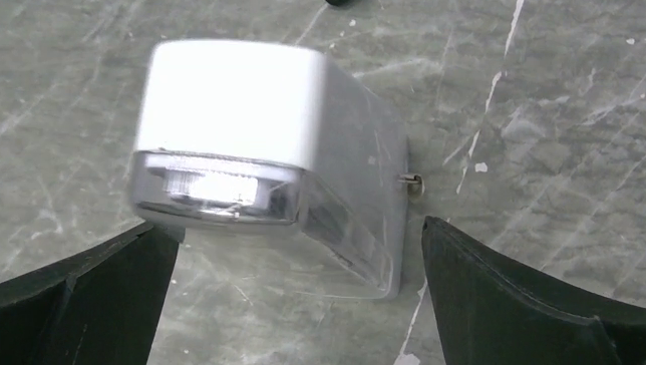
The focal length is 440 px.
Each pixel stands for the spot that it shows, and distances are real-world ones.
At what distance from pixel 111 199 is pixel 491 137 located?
0.255 metres

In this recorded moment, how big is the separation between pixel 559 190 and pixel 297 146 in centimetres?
23.2

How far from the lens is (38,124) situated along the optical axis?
1.029 ft

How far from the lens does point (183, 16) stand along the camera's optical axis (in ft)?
1.022

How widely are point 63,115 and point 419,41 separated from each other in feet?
0.850

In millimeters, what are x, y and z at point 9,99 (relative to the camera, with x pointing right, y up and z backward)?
(-238, 63, -320)

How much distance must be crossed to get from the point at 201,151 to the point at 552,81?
258mm

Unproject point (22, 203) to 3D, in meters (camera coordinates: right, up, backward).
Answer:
(-0.216, -0.015, -0.306)

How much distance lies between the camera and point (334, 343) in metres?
0.265

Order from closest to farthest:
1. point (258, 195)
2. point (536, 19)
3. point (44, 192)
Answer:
point (258, 195), point (536, 19), point (44, 192)

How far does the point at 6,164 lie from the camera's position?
0.312 m

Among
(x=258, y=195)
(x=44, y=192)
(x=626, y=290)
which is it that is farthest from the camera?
(x=44, y=192)

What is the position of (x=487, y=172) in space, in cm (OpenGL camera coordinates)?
(10.0, 0.6, -26.9)

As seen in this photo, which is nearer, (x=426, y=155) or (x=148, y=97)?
(x=148, y=97)

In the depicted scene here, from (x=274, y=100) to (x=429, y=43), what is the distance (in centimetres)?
23.0

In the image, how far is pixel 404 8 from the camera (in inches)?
11.45

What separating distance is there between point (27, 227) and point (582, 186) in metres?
0.367

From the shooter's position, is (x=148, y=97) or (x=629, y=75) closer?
(x=148, y=97)

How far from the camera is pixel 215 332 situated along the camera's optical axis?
0.903ft

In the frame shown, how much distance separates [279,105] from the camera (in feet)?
0.272

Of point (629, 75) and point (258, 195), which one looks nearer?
point (258, 195)

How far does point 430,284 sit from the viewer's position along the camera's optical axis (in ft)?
0.455

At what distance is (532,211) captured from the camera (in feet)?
0.860
